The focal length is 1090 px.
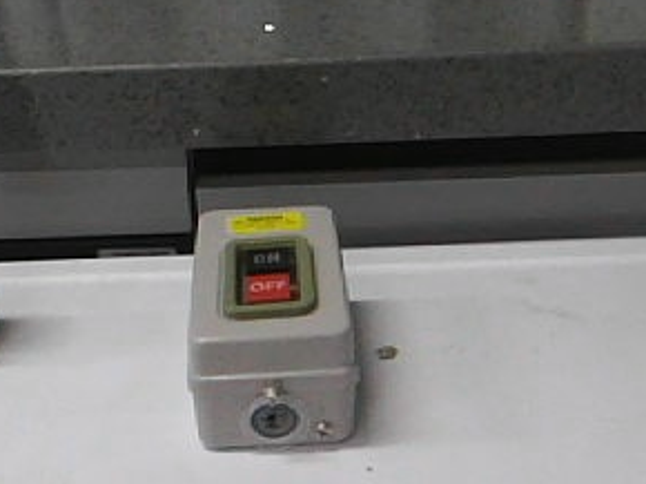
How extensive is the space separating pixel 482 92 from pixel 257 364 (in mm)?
169

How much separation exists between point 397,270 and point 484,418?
11.2cm

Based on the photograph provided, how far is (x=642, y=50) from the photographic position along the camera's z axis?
0.455 m

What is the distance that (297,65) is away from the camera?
0.456m

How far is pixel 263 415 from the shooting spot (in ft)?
1.202

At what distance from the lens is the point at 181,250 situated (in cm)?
51.0

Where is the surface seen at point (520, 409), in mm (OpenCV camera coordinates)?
(70, 60, 393)

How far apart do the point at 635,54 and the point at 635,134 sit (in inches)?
1.95

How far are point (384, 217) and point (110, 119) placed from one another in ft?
0.430

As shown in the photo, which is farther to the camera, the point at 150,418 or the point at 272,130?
the point at 272,130

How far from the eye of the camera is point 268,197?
495 millimetres

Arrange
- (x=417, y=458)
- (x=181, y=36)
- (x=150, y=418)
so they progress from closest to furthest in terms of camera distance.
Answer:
(x=417, y=458)
(x=150, y=418)
(x=181, y=36)

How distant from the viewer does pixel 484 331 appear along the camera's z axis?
1.443ft

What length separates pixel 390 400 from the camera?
15.75 inches

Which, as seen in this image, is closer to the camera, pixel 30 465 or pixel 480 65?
pixel 30 465

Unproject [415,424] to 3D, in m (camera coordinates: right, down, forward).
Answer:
(0.033, 0.065, 0.386)

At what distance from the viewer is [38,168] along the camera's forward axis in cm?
48.7

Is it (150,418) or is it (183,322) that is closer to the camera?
(150,418)

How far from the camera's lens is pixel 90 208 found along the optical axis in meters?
0.499

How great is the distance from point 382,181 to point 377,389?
0.391 feet

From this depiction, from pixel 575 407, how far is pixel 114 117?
0.223 metres

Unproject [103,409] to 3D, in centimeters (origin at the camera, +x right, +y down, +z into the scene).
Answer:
(-8.2, 6.2, 40.1)

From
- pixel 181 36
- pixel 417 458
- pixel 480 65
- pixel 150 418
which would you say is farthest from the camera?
pixel 181 36
